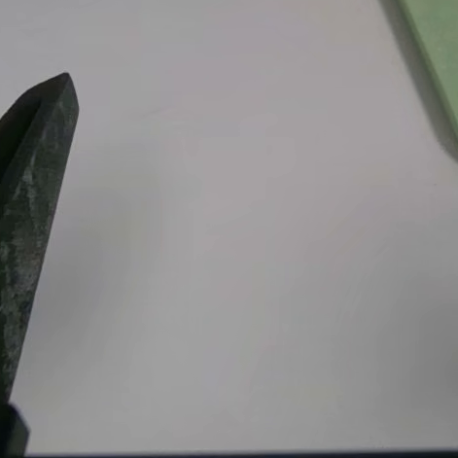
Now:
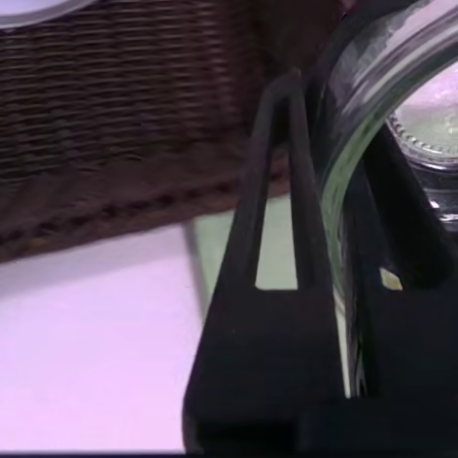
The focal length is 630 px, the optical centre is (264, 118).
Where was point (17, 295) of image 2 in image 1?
out of view
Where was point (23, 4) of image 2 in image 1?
out of view
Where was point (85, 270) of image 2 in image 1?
out of view
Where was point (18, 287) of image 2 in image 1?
out of view
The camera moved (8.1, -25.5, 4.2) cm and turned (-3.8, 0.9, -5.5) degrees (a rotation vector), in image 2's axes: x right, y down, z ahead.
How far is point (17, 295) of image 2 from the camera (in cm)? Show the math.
In image 1: out of view, so can't triangulate
Estimated depth ≈ 32.3 cm
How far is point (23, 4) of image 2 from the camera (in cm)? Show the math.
In image 1: out of view, so can't triangulate
Estimated depth ≈ 31.6 cm
